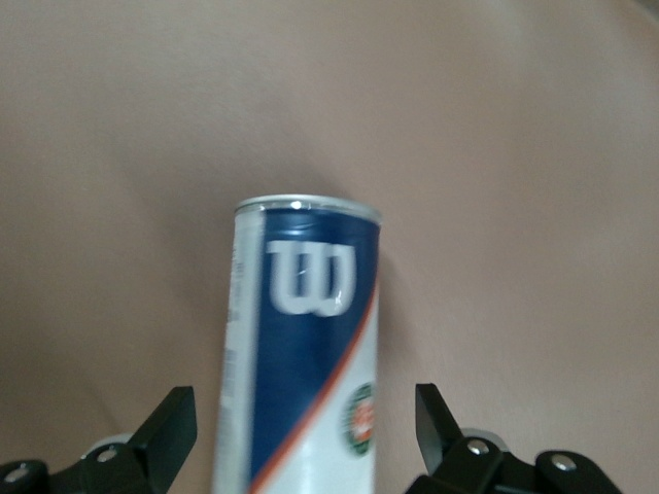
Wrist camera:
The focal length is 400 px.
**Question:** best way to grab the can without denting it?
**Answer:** Grip its sides gently, jaws evenly closed.

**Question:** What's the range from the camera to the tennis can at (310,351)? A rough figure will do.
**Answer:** Roughly 0.15 m

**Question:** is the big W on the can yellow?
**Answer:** No, the W is white.

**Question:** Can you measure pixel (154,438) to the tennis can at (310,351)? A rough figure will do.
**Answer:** Roughly 0.06 m

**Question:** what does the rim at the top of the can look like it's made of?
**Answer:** The rim looks like shiny silver metal.

